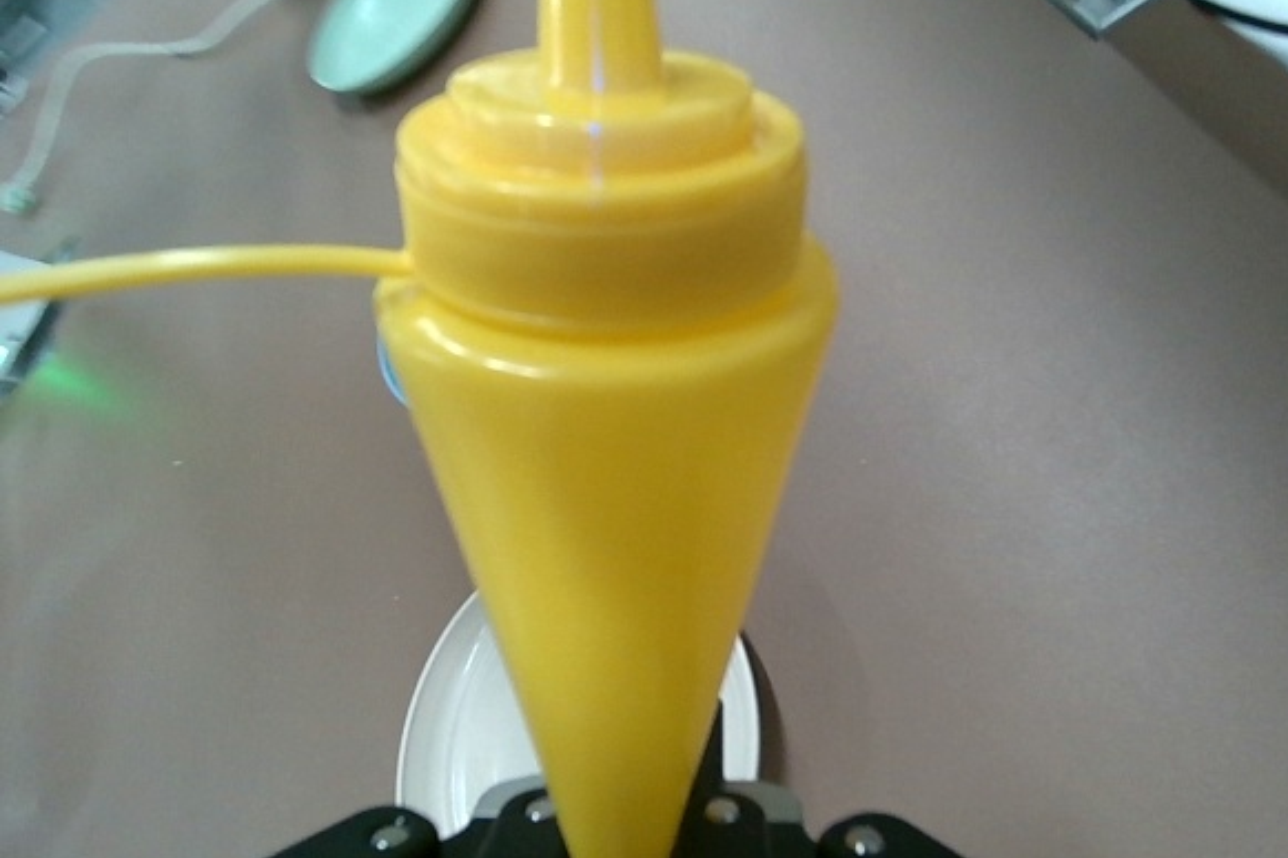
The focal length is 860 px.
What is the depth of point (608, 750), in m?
0.088
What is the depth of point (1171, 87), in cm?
39.8
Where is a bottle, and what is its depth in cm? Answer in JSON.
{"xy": [608, 327], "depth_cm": 7.4}
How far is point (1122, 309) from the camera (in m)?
0.368
